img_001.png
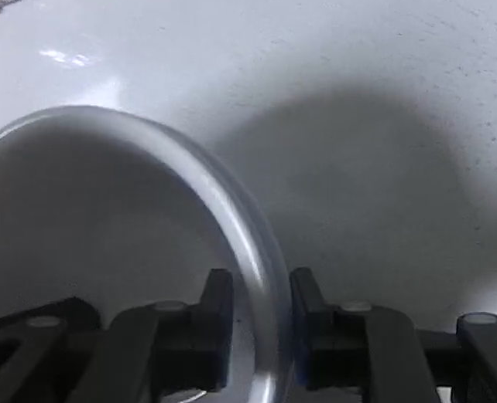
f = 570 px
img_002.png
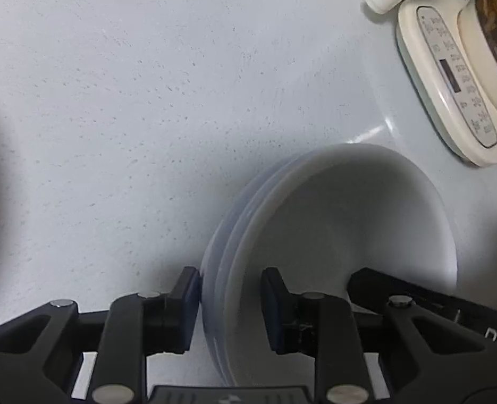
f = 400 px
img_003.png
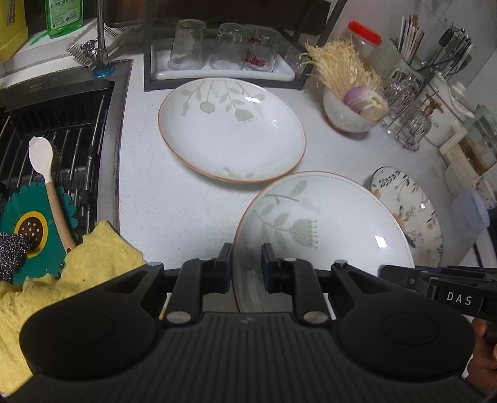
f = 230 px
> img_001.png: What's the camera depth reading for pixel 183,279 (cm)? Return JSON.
{"estimate_cm": 18.4}
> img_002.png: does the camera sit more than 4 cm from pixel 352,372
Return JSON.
{"estimate": true}
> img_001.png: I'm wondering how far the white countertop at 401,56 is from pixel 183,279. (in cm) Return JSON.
{"estimate_cm": 11.9}
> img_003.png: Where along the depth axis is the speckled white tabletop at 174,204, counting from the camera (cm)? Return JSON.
{"estimate_cm": 23.5}
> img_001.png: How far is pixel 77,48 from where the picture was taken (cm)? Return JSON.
{"estimate_cm": 28.6}
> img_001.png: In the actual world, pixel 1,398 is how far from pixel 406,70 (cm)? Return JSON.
{"estimate_cm": 18.8}
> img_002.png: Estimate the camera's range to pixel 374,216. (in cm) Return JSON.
{"estimate_cm": 19.0}
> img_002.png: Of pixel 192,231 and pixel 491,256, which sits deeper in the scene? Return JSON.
{"estimate": "pixel 491,256"}
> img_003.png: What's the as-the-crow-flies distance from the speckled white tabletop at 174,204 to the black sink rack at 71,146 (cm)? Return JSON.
{"estimate_cm": 26.8}
